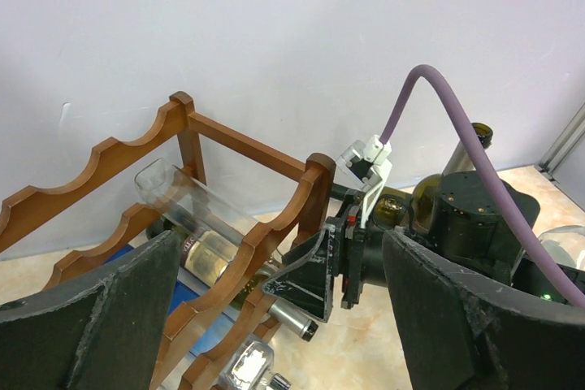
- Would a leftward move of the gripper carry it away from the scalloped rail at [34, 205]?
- no
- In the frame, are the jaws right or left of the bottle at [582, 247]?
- left
